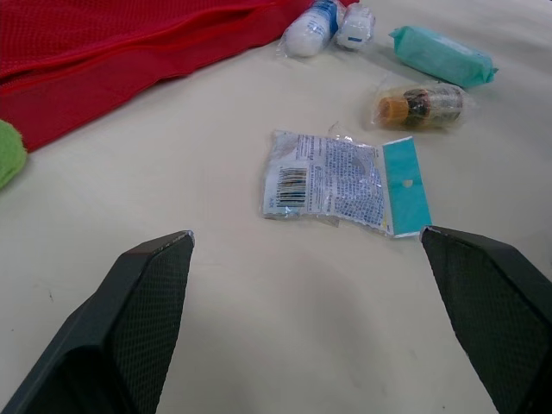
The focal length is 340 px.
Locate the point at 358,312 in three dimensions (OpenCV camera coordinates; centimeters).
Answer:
(3.3, 4.3, 13.9)

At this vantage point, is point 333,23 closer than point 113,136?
No

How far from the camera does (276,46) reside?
0.934ft

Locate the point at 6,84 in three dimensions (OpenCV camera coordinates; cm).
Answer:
(-15.6, -7.2, 19.1)

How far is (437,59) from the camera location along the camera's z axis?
0.296 meters

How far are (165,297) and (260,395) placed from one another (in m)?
0.057

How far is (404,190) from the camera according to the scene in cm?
18.7

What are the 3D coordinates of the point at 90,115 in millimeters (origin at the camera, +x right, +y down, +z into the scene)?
(-107, -54, 192)

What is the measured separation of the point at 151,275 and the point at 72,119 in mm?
158

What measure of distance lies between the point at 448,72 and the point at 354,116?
0.126m

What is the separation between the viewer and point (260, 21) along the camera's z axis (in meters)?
0.294

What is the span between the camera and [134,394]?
61 millimetres

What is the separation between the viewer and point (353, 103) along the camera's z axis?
0.811ft

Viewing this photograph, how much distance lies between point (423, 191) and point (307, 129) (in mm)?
81

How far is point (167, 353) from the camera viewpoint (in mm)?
76

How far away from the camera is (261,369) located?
0.117 m

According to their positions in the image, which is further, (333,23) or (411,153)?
(333,23)

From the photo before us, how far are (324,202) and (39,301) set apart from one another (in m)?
0.131

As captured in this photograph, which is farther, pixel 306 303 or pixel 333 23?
pixel 333 23

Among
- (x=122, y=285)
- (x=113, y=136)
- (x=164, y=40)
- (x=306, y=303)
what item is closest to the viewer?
(x=122, y=285)

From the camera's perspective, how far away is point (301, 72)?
26.4cm

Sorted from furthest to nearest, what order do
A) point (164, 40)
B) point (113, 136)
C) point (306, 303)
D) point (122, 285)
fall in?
1. point (164, 40)
2. point (113, 136)
3. point (306, 303)
4. point (122, 285)

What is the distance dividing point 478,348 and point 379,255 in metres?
0.089
